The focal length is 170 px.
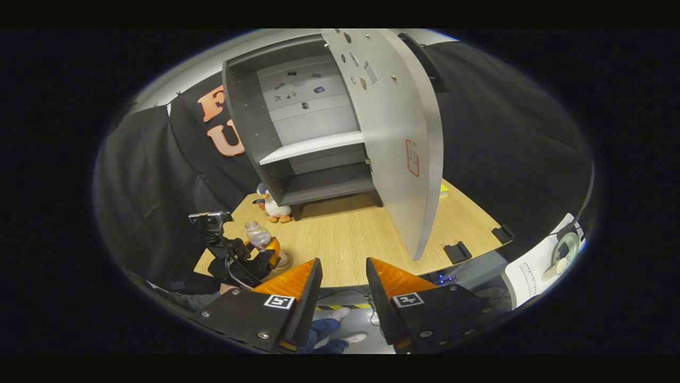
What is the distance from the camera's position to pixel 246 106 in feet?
1.600

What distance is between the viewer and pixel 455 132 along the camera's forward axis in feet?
2.718

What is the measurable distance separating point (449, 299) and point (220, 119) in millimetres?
1264

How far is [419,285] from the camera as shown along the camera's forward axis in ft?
0.306

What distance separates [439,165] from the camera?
155 millimetres

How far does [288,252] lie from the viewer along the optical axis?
550mm

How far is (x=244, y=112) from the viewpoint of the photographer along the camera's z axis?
18.75 inches

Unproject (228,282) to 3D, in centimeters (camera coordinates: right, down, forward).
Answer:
(-21.3, 18.5, 22.8)

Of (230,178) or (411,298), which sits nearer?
(411,298)

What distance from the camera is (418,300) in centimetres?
7.0

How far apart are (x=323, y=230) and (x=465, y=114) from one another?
1.112 metres

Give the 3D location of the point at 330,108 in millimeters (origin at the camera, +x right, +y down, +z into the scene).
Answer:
(-57, -517, 777)

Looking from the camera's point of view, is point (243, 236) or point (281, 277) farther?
point (243, 236)

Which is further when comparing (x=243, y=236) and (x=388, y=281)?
(x=243, y=236)

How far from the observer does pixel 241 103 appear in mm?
453

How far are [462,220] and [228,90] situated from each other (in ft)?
3.138

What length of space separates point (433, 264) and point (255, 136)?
0.766 m

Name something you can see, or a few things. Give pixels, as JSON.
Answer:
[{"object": "open cabinet door", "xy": [398, 149]}]
